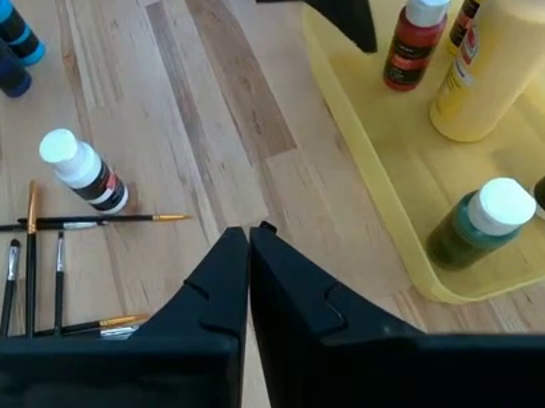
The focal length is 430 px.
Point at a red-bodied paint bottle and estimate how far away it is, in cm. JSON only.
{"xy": [423, 16], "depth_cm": 30.2}
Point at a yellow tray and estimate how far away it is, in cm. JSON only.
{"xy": [423, 170], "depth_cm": 34.6}
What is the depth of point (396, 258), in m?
0.321
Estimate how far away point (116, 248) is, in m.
0.365
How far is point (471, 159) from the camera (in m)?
0.343
